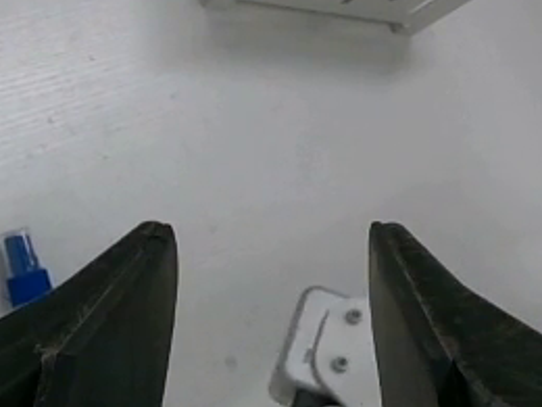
Looking at this photo, what's the depth of the point at (19, 1)?
=> 490 mm from the camera.
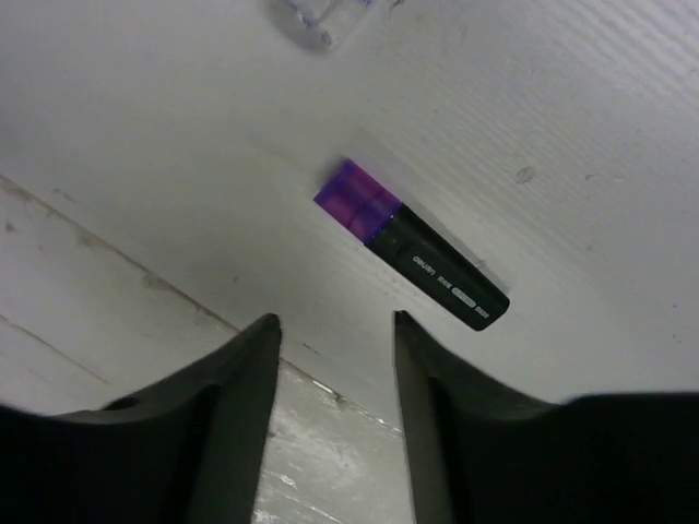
Looking at this photo, what's the depth of the point at (572, 33)?
=> 161 mm from the camera.
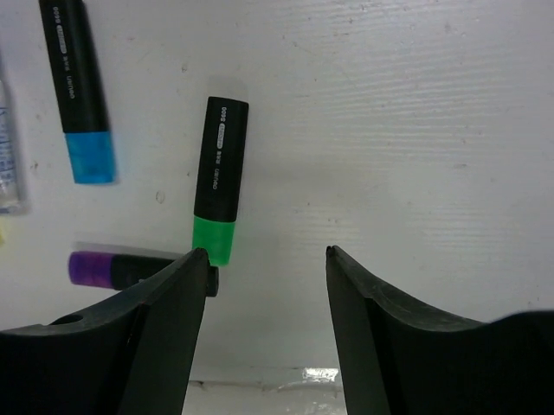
Looking at this photo, what's the depth of the point at (18, 41)?
=> 202 mm from the camera.
